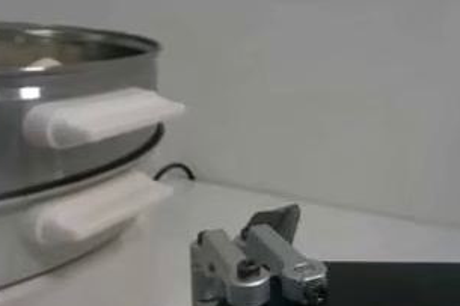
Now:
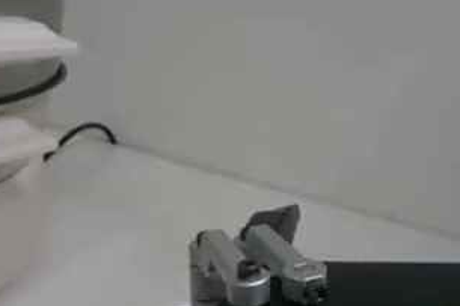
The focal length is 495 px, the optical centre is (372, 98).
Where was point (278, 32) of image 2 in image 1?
[332, 63]
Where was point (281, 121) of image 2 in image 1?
[343, 144]
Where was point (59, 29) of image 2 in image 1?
[160, 91]
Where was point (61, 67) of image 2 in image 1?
[159, 121]
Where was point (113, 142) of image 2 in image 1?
[192, 178]
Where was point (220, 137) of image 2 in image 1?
[289, 165]
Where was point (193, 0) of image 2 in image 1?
[252, 42]
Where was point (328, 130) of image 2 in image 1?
[388, 148]
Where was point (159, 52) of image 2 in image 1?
[225, 92]
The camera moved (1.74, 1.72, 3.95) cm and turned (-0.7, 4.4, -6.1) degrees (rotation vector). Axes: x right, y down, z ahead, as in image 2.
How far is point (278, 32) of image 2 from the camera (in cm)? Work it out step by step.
In image 1: (332, 63)
Lens distortion: small
Without the rotation = (332, 63) rotated by (0.7, -4.4, 6.1) degrees = (298, 50)
Parallax in x = 298 − 278 = 20 px
Pixels from centre = 298 − 372 = -74 px
Depth = (focal length × move right − pixels from centre × move ahead) / parallax = (495 × 1.74 − (-74) × 3.95) / 20 = (861.3 − (-292.3)) / 20 = 1153.6 / 20 = 57.7 cm
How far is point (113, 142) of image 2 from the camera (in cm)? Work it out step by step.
In image 1: (192, 178)
Lens distortion: small
Without the rotation = (192, 178) rotated by (0.7, -4.4, 6.1) degrees = (141, 152)
Parallax in x = 141 − 113 = 28 px
Pixels from centre = 141 − 372 = -231 px
Depth = (focal length × move right − pixels from centre × move ahead) / parallax = (495 × 1.74 − (-231) × 3.95) / 28 = (861.3 − (-912.45)) / 28 = 1773.75 / 28 = 63.3 cm
